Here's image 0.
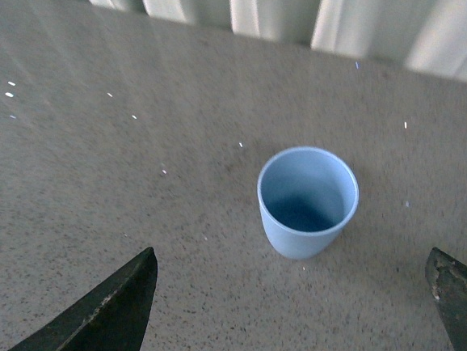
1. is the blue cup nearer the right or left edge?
Right
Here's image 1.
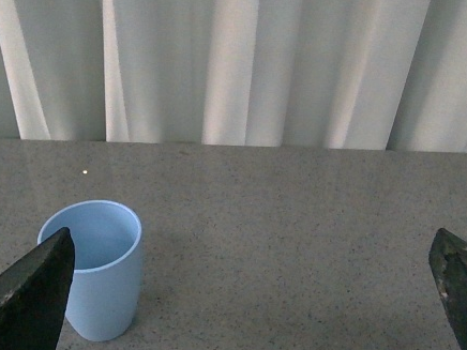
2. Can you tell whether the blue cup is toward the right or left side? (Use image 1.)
Left
